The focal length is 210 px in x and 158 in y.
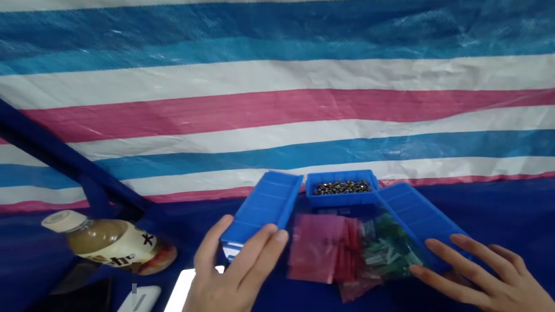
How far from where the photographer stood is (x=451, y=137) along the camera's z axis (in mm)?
393

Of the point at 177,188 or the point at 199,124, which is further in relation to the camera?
the point at 177,188

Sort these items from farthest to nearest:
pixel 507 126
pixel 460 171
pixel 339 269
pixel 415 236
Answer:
pixel 460 171, pixel 507 126, pixel 339 269, pixel 415 236

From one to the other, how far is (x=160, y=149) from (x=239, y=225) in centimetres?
31.8

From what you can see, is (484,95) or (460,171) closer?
(484,95)

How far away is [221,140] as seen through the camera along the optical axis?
441 mm

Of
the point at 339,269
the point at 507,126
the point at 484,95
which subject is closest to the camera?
the point at 339,269

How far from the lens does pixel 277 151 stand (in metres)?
0.458

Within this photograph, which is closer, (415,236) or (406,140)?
(415,236)

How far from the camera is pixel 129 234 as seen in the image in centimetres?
33.6

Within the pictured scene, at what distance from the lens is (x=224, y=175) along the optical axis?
509 mm

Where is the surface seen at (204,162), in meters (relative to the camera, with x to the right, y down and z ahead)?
(-0.146, 0.021, 0.491)

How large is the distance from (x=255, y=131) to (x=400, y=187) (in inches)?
11.40

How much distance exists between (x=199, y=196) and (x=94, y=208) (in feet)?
0.619

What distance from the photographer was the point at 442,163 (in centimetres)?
41.8

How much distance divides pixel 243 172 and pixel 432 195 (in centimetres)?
46.8

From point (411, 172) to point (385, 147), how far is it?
0.325 feet

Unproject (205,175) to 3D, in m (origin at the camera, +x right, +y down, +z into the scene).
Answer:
(-0.154, 0.060, 0.516)

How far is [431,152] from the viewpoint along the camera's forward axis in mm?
419

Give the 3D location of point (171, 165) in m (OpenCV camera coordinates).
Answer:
(-0.213, 0.030, 0.502)

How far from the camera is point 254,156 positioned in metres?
0.469

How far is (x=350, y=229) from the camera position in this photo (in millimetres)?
317

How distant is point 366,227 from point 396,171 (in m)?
0.201
